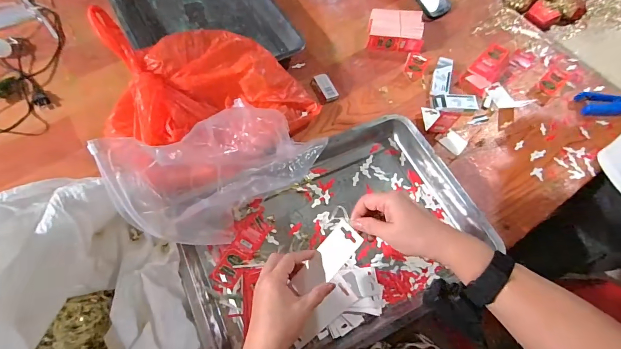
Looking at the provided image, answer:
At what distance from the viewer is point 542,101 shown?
0.757m

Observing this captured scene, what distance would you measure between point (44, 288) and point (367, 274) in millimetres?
439

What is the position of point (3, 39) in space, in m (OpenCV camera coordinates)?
(-0.665, -0.291, 0.738)

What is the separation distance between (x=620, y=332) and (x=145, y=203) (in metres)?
0.519

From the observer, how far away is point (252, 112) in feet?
1.939

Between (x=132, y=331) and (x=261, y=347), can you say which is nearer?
(x=261, y=347)

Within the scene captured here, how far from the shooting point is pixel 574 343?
1.025 ft

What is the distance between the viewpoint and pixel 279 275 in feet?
1.311

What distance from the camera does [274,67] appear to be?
661 millimetres

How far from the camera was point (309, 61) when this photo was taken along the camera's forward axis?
2.572ft

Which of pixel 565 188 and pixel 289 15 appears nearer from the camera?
pixel 565 188

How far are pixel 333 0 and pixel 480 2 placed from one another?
0.406 m

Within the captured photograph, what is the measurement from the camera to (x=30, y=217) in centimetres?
43.8

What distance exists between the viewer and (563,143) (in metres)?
0.709

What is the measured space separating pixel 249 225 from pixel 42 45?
635 mm

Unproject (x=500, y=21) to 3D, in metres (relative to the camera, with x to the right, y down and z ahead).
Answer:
(0.501, -0.405, 0.891)

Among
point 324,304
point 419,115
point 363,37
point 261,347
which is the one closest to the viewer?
point 261,347

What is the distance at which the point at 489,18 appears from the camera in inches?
35.40

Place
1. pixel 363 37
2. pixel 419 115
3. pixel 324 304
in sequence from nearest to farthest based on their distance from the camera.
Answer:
pixel 324 304, pixel 419 115, pixel 363 37

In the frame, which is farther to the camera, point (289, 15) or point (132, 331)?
point (289, 15)

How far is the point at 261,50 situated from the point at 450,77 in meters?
0.431

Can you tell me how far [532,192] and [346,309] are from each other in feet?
1.421

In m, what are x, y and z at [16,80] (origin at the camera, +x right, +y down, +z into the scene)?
(-0.610, -0.195, 0.706)
